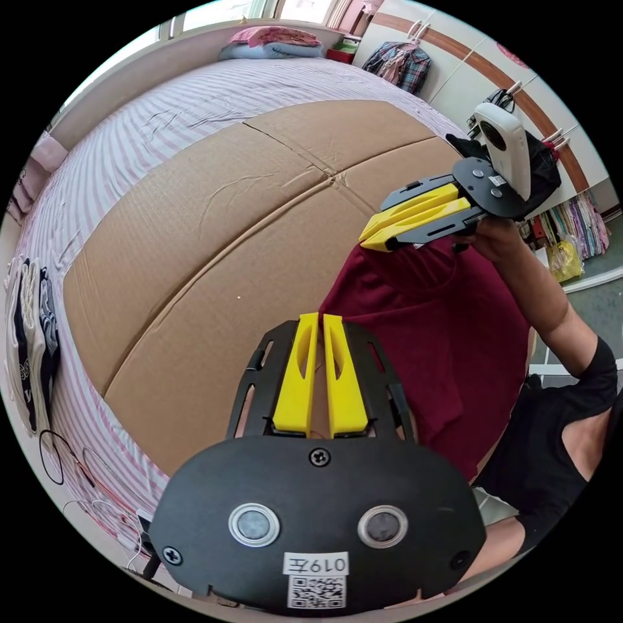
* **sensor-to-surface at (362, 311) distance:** 32.7 centimetres
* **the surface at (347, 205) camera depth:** 36.2 centimetres
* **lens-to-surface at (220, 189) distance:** 31.2 centimetres
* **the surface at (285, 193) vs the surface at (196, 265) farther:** the surface at (285, 193)
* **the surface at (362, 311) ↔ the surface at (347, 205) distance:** 24.2 centimetres
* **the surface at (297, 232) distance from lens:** 33.1 centimetres
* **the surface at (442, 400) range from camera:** 32.5 centimetres
